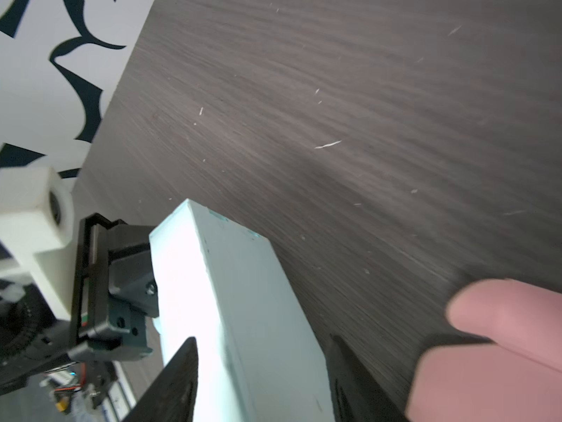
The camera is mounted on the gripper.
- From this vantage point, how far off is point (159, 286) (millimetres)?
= 134
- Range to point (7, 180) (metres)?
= 0.098
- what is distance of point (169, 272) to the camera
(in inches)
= 5.2
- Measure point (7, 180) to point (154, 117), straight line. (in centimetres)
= 29.8
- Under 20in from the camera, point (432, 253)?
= Yep
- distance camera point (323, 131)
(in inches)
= 9.2
